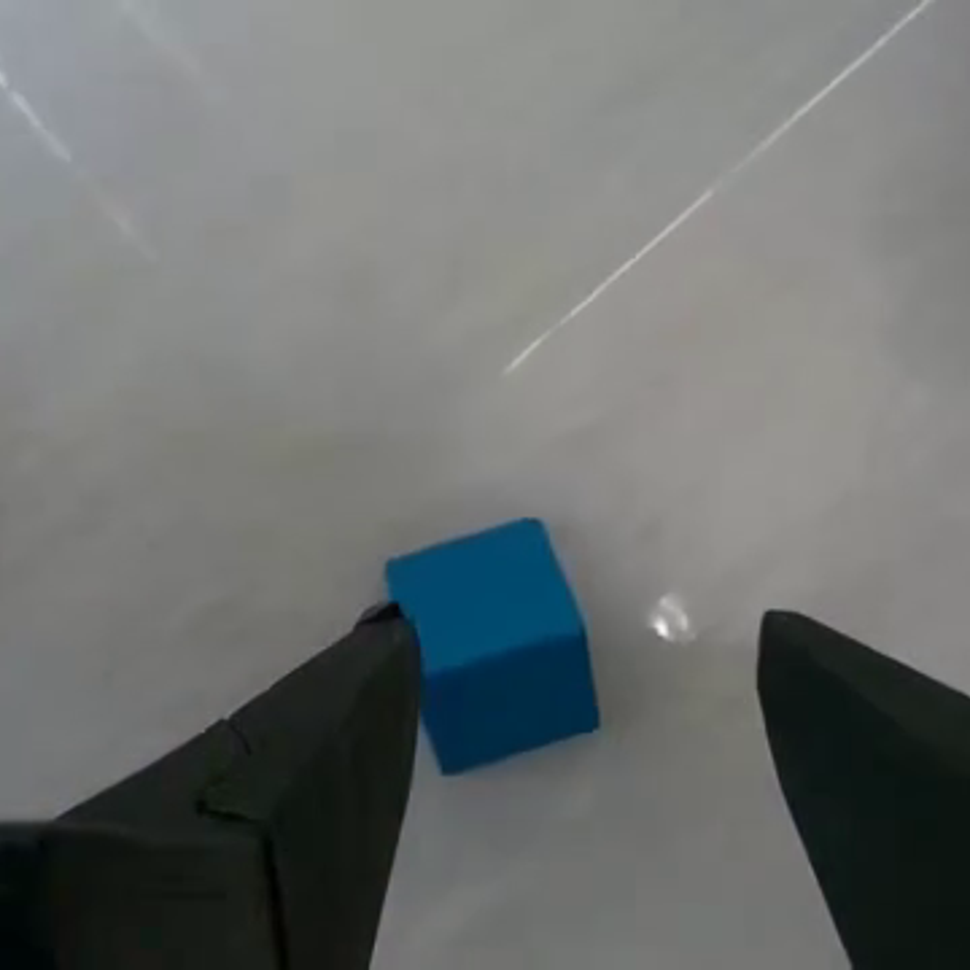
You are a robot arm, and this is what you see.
the blue cube located at (494, 642) distance along gripper axis (millimeters): 30
the blue cube located at (494, 642) lateral position vs fingertips (millimeters; positive means right): -14
